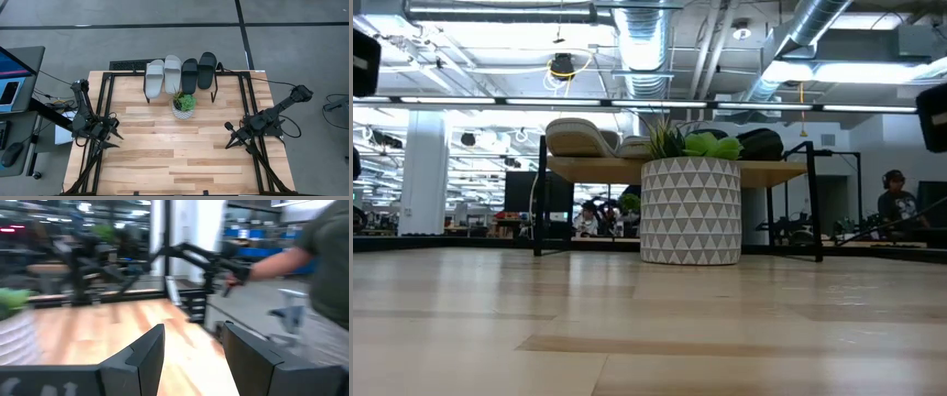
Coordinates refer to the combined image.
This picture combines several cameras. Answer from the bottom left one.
Query: How far from the camera would you say the spot at [190, 224] is? (Unit: m)
Result: Roughly 4.58 metres from the viewpoint.
Query: the spot at [252, 365] vs the spot at [14, 255], which is further away
Result: It would be the spot at [14, 255].
Query: What's the z-distance of the spot at [84, 360] from the camera? (Unit: m)
Result: Looks like 0.39 metres.
